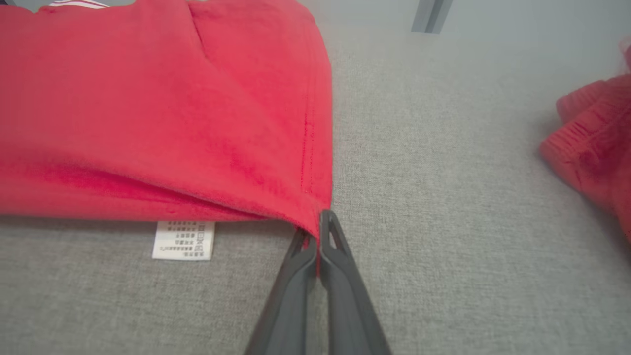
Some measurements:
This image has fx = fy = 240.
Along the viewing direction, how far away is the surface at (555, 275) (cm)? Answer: In this image, the depth of the surface at (555, 275) is roughly 11.1 cm.
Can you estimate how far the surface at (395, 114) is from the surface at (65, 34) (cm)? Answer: As the crow flies, the surface at (65, 34) to the surface at (395, 114) is 26.7 cm.
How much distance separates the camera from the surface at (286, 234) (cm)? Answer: Measured from the camera, the surface at (286, 234) is 11.6 cm away.
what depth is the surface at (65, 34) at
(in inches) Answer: From the lens, the surface at (65, 34) is about 7.2 in away.
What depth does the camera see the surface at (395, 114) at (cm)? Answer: Measured from the camera, the surface at (395, 114) is 17.0 cm away.
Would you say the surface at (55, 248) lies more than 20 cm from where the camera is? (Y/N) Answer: N
